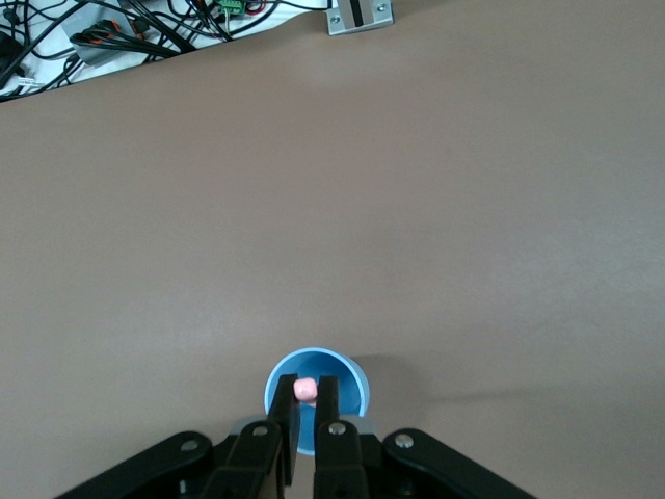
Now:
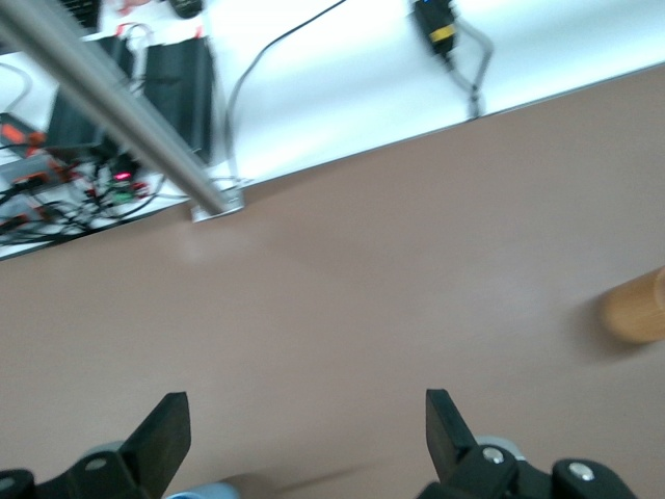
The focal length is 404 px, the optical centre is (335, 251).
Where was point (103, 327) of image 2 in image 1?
[202, 162]
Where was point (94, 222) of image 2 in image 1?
[197, 41]
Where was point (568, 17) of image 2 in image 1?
out of view
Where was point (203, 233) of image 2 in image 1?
[339, 51]
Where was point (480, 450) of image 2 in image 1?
on the gripper
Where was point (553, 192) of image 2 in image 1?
out of view
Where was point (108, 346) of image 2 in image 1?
[207, 184]
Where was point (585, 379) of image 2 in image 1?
out of view
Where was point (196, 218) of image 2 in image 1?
[332, 31]
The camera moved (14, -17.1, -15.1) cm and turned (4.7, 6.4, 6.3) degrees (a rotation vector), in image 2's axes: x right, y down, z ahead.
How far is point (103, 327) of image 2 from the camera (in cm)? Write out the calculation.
In image 1: (202, 162)
Lens distortion: small
Without the rotation = (202, 162) rotated by (-4.7, -6.4, -6.3) degrees = (145, 211)
Shift in y = 211 − 327 = -116 px
Pixels from centre = 211 − 251 = -40 px
Depth = (focal length × move down − pixels from centre × move ahead) / shift = (404 × (-17.1) − (-40) × (-15.1)) / (-116) = (-6908.4 − 604) / (-116) = -7512.4 / (-116) = 64.8 cm
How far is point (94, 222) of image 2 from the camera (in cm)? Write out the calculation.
In image 1: (197, 41)
Lens distortion: small
Without the rotation = (197, 41) rotated by (-4.7, -6.4, -6.3) degrees = (130, 91)
Shift in y = 91 − 222 = -131 px
Pixels from centre = 91 − 251 = -160 px
Depth = (focal length × move down − pixels from centre × move ahead) / shift = (404 × (-17.1) − (-160) × (-15.1)) / (-131) = (-6908.4 − 2416) / (-131) = -9324.4 / (-131) = 71.2 cm
